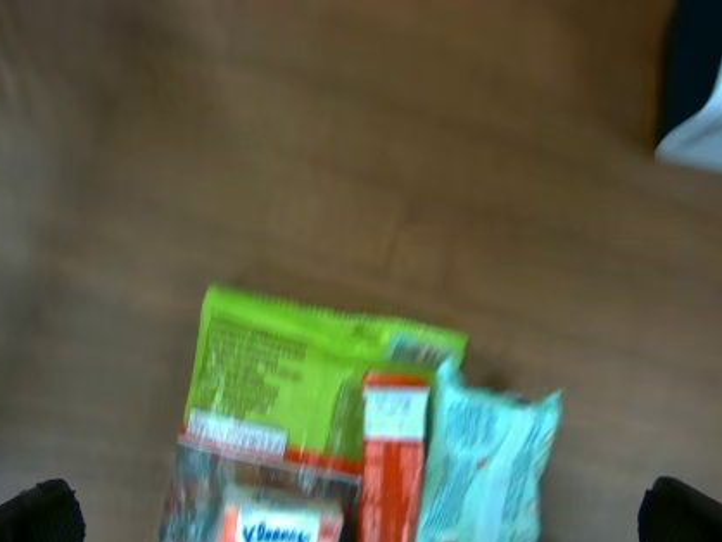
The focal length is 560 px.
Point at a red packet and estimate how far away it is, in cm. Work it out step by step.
Location: (394, 394)
Endpoints: (361, 496), (418, 498)
Apparent span = sqrt((418 - 361)^2 + (498 - 496)^2) = 57 px
True span: about 2.8 cm
Depth = focal length * true span / apparent span = 560 * 2.8 / 57 = 27.5 cm
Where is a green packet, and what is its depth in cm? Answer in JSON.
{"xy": [287, 354], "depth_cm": 27.8}
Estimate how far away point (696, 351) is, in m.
0.36
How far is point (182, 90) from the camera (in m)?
0.29
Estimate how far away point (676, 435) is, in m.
0.35
